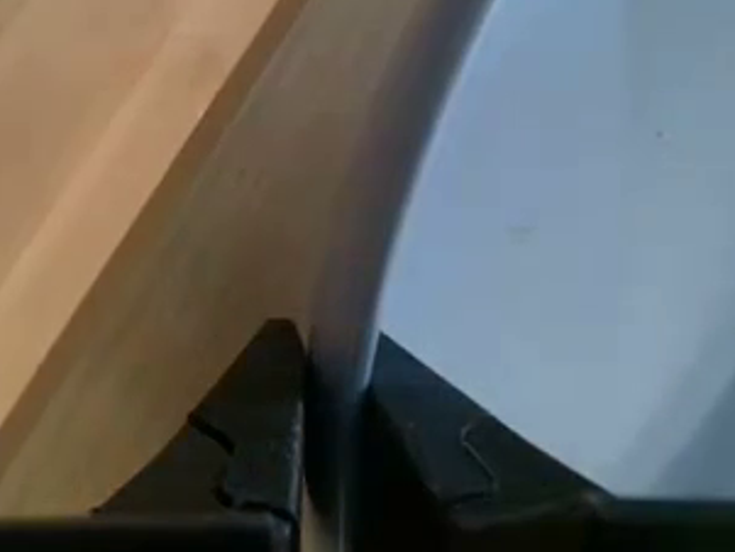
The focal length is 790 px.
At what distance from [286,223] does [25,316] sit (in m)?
0.152

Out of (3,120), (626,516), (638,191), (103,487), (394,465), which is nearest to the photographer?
(626,516)

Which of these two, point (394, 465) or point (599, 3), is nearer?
point (394, 465)

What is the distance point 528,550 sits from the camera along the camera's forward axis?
5.2 centimetres

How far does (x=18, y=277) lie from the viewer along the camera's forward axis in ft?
0.829

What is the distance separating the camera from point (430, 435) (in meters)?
0.074

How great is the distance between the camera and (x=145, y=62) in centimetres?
27.7

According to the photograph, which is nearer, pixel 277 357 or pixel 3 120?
pixel 277 357

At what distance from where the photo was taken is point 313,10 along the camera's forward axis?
0.145 m

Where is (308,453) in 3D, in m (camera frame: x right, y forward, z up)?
(-0.007, 0.093, -0.020)

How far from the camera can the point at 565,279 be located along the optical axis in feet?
0.476

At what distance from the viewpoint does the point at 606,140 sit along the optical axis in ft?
0.454

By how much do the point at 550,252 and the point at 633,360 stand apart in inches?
1.61

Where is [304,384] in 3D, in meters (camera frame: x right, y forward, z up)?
(-0.007, 0.087, -0.012)

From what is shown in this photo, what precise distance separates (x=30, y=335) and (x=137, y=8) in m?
0.123

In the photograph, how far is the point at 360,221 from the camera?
0.086m

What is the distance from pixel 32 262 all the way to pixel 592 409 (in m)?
0.184

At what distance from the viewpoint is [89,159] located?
26.6 cm

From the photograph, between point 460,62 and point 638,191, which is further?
point 638,191

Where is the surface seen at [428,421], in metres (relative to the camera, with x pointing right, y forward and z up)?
(0.005, 0.077, -0.013)

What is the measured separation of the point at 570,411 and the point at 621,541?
0.119 m

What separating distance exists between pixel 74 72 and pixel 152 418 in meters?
0.176

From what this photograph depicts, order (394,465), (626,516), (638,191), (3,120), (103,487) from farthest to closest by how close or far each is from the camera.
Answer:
(3,120)
(638,191)
(103,487)
(394,465)
(626,516)
